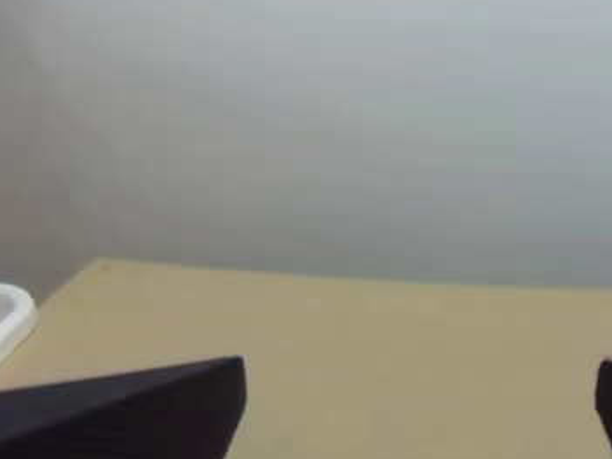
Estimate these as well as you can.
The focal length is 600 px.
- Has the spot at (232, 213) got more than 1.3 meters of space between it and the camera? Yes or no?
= no
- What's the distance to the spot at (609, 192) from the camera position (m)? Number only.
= 0.642
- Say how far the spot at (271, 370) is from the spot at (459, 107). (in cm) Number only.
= 39.1
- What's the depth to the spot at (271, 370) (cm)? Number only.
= 38.2
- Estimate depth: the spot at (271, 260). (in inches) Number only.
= 28.0
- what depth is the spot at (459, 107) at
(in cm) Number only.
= 63.7
